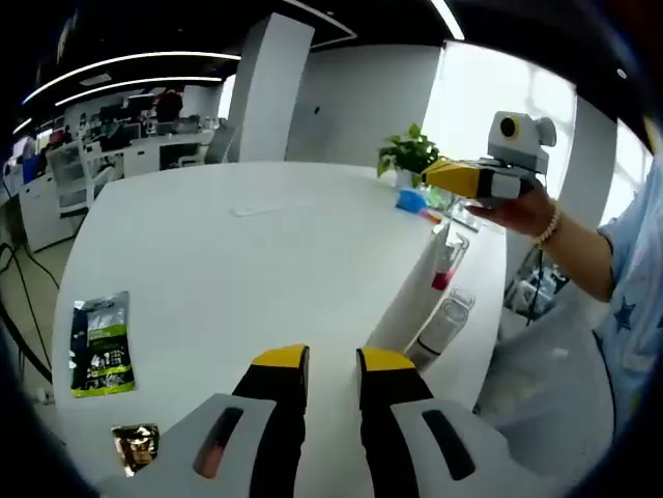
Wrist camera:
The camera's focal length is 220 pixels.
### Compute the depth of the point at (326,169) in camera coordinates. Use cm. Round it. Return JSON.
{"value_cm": 121}

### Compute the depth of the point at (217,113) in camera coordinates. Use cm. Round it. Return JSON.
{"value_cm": 437}

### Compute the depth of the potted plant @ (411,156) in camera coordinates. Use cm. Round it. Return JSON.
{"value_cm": 98}

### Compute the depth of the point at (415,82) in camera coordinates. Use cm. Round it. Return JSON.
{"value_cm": 201}

